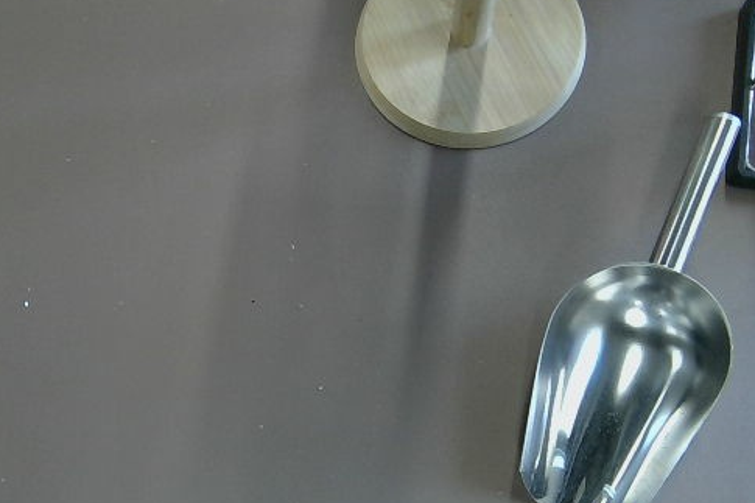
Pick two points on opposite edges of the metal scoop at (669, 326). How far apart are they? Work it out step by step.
Real size: about 8.4 cm
Edge pixels: (583, 283), (729, 356)
Size in the image = sqrt((729 - 583)^2 + (356 - 283)^2) = 163 px
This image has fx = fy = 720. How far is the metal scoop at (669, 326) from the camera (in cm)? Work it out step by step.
Distance from the camera = focal length * real size / size in the image = 720 * 8.4 / 163 = 37.1 cm
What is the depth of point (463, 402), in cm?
43.1
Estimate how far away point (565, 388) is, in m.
0.402
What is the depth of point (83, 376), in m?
0.454
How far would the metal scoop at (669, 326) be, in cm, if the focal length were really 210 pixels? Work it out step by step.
Distance from the camera = focal length * real size / size in the image = 210 * 8.4 / 163 = 10.8 cm
